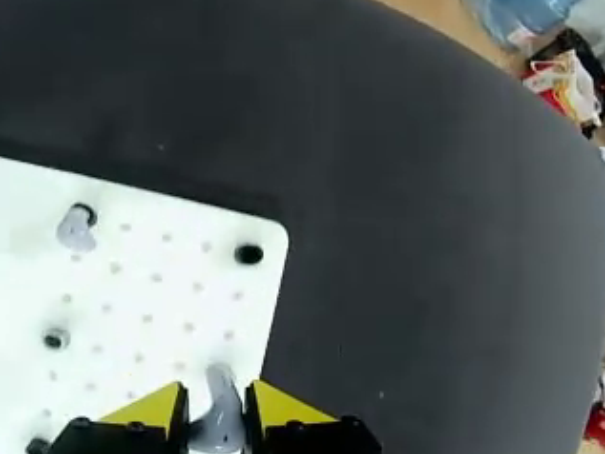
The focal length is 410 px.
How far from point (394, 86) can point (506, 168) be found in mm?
108

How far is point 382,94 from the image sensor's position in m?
0.242

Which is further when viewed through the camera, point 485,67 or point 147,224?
point 485,67

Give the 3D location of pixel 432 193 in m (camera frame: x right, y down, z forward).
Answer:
(0.082, -0.021, 0.244)

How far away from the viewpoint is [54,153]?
0.172 meters

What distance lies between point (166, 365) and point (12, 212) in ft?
0.347

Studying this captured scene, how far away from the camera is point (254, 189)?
0.205 m

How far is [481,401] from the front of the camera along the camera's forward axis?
0.801 ft

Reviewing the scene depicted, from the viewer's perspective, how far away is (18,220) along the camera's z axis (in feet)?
0.513

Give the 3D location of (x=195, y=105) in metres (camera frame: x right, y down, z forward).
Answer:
(-0.054, -0.064, 0.200)

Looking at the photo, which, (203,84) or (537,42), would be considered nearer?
(203,84)

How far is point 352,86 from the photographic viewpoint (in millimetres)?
234

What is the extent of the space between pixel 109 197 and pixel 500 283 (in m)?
0.251

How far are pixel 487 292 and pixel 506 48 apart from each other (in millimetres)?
1607

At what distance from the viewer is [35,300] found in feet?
0.510

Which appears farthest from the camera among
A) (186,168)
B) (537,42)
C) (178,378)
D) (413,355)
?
(537,42)

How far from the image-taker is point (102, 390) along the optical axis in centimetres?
16.1
